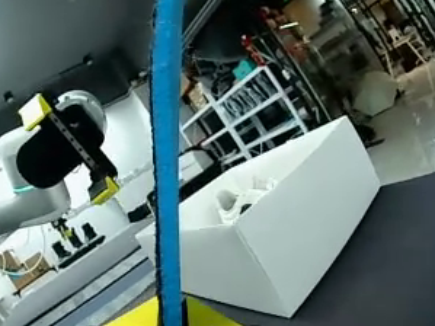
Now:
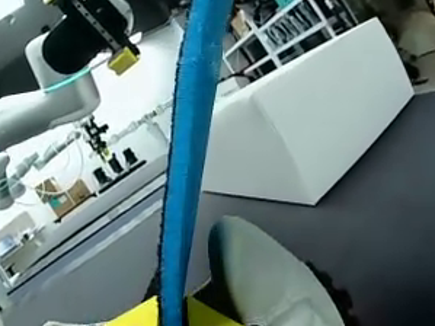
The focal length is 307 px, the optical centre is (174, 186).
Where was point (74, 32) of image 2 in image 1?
[50, 146]
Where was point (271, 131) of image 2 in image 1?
[250, 255]
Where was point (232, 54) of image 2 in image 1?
[189, 127]
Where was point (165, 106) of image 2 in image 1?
[125, 181]
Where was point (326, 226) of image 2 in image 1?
out of view
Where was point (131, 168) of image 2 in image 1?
[91, 243]
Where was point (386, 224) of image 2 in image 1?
out of view
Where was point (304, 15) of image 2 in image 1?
[261, 86]
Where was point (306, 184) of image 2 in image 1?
[279, 295]
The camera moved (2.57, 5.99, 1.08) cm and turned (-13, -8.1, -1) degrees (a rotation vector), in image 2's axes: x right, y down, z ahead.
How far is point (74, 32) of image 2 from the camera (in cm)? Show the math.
Same point in image 1: (50, 146)
Lens distortion: too large to triangulate
Depth by eye ≈ 33.1 cm
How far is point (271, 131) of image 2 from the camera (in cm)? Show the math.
Same point in image 1: (250, 255)
Lens distortion: too large to triangulate
Depth by eye ≈ 29.8 cm
